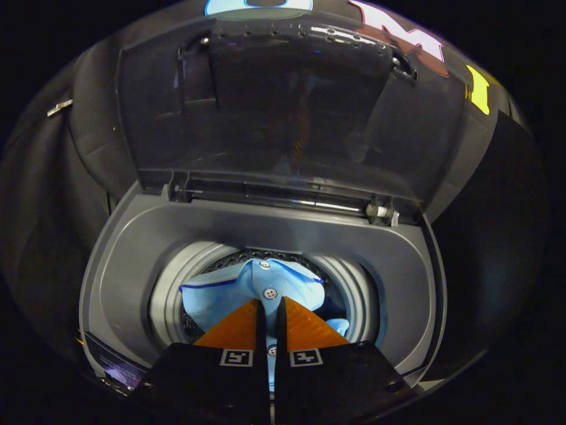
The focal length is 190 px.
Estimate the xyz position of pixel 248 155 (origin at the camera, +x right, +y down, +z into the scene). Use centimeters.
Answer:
(-3.4, -6.6, 18.4)

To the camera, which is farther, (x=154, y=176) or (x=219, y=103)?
(x=154, y=176)

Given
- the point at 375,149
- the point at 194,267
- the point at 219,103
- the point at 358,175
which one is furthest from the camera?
the point at 194,267

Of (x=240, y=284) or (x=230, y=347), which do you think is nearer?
(x=230, y=347)

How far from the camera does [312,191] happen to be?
204 mm

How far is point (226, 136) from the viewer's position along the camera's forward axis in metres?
0.170

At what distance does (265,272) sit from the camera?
158 mm

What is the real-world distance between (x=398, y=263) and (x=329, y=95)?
217 mm

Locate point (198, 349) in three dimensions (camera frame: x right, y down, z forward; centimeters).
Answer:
(-3.7, 7.1, 6.0)

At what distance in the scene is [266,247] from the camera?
23.5 cm

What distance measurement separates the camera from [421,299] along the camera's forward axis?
145 millimetres

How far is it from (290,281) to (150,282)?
16.7cm

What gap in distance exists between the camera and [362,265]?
0.237 m

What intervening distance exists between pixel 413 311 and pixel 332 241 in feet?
0.455

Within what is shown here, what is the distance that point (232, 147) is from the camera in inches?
7.02

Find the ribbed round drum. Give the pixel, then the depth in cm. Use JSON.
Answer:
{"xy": [170, 289], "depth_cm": 18.8}

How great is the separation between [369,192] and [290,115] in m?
0.126

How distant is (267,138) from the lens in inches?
6.71
